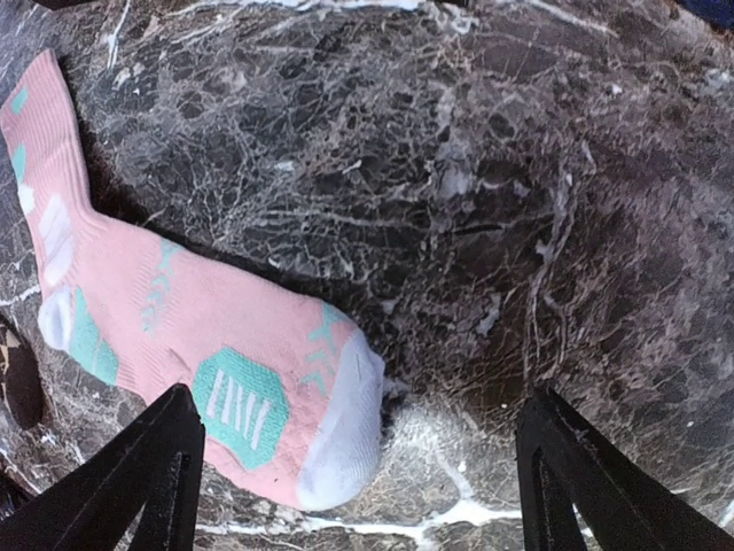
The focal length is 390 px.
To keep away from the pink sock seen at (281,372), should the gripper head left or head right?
right

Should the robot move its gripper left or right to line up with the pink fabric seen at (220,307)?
left

